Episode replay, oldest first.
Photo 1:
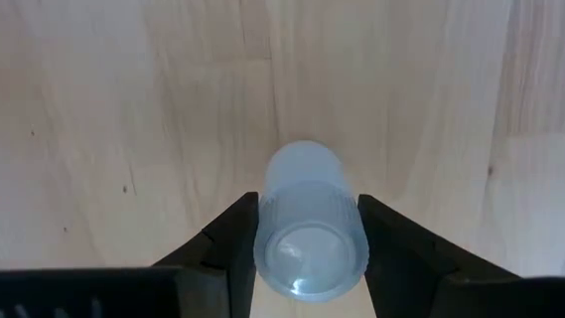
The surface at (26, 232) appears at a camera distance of 0.148 meters.
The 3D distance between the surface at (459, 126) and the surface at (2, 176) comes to 0.198 meters.
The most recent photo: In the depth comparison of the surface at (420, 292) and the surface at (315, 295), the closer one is the surface at (420, 292).
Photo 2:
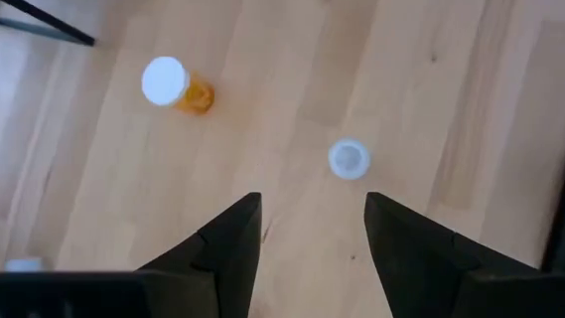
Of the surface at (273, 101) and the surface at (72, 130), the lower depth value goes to the surface at (273, 101).
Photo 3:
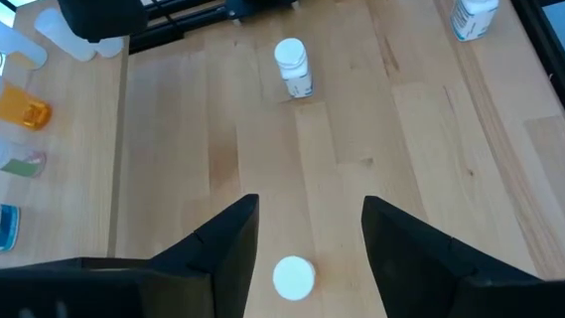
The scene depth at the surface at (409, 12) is 0.485 meters.
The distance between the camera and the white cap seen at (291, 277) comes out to 0.345 meters.
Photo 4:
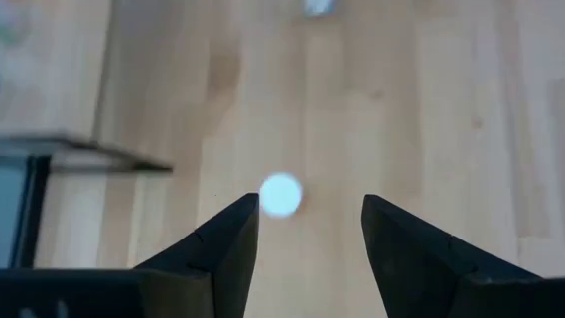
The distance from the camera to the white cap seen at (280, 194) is 0.340 meters.
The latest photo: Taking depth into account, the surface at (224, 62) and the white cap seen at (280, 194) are 0.222 meters apart.
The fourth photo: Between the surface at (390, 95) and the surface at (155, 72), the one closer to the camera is the surface at (390, 95).
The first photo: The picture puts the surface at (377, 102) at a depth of 0.132 meters.
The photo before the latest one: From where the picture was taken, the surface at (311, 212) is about 0.427 meters away.
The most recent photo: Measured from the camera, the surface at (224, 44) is 0.457 meters away.
